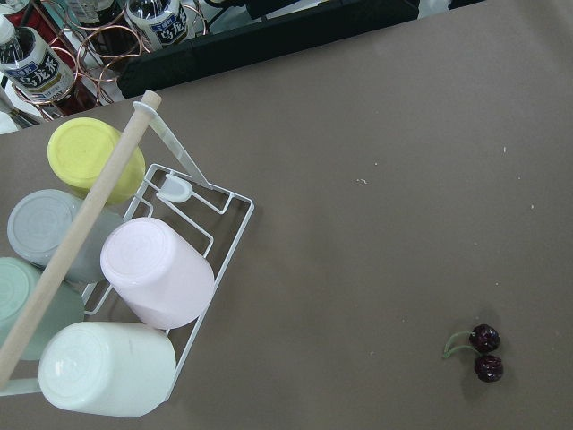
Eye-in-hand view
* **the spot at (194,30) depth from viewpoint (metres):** 0.566
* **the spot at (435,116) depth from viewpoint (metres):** 0.491
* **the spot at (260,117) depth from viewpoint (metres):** 0.506
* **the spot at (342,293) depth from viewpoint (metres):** 0.437
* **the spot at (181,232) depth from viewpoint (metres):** 0.469
